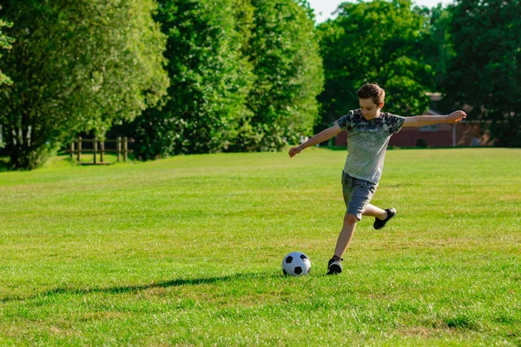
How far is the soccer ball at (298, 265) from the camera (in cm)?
860.2
